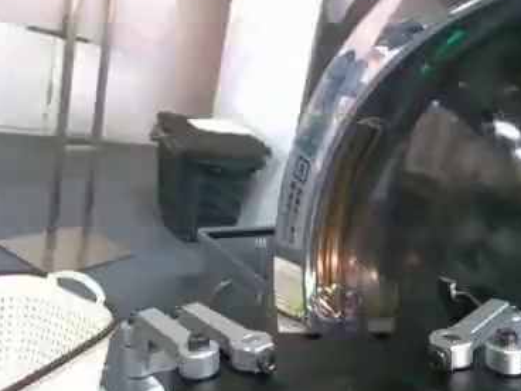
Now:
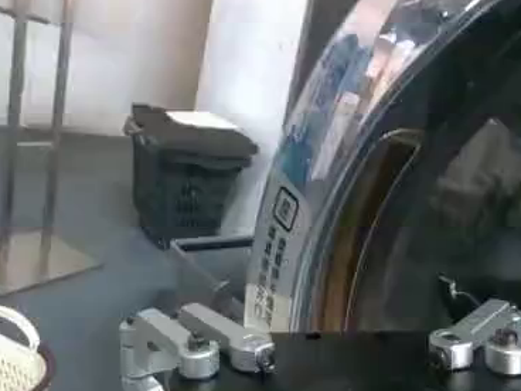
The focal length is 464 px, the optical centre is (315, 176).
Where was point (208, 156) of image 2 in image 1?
[228, 159]
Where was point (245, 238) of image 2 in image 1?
[266, 228]
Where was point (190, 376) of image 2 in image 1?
on the gripper
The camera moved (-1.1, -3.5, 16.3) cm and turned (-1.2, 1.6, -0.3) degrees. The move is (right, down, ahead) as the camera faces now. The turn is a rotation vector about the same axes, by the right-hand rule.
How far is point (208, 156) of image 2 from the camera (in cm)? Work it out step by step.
Same point in image 1: (228, 159)
Lens distortion: small
Corrected for the turn = (228, 159) rotated by (1.2, -1.6, 0.3) degrees = (215, 149)
Parallax in x = 215 − 208 = 7 px, too small to triangulate
Depth by eye ≈ 156.8 cm
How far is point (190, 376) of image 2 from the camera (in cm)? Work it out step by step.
Same point in image 1: it moves with the camera, so can't triangulate
Depth by eye ≈ 12.4 cm
